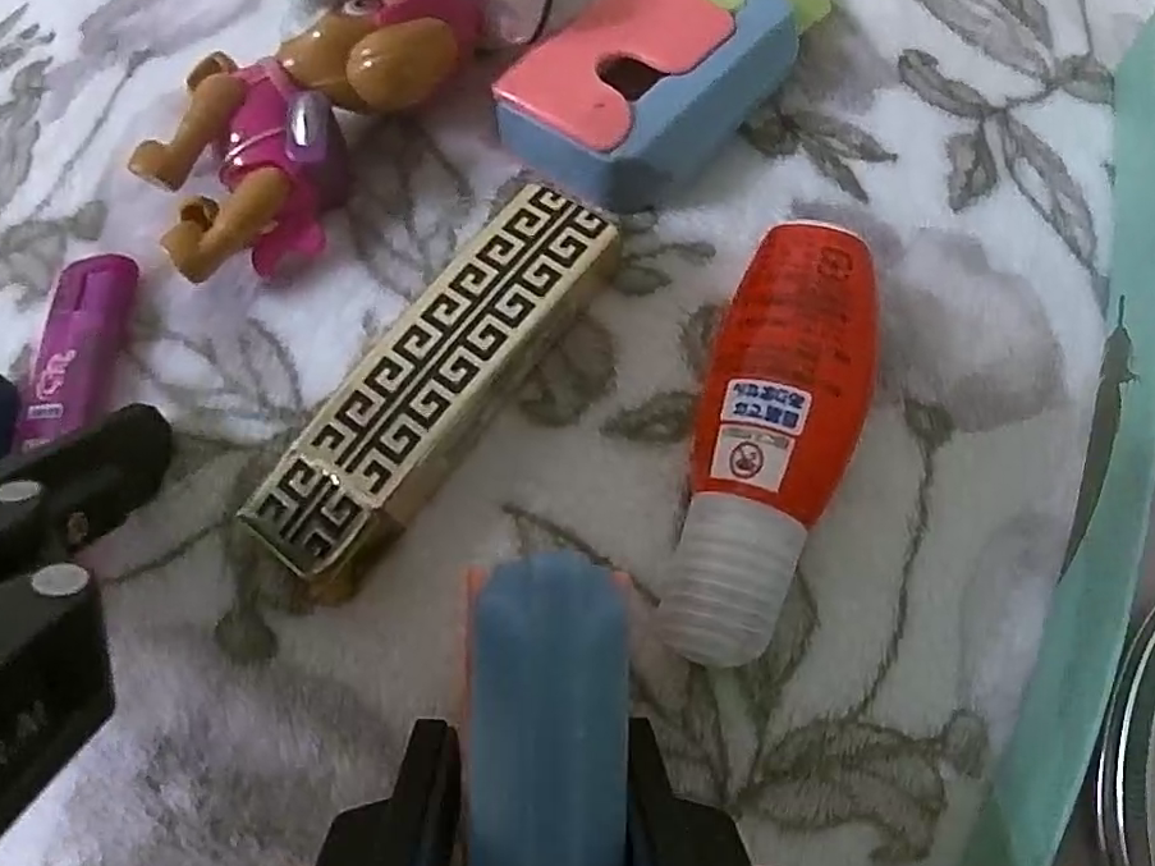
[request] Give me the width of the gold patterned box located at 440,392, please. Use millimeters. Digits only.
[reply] 22
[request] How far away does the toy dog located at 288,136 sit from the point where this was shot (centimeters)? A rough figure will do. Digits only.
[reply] 13
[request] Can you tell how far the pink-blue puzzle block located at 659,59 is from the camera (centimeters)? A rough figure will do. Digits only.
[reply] 13
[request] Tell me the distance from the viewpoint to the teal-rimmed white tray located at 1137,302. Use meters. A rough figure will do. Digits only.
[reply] 0.12
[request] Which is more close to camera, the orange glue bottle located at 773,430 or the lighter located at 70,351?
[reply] orange glue bottle
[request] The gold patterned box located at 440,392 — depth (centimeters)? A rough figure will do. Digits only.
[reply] 12
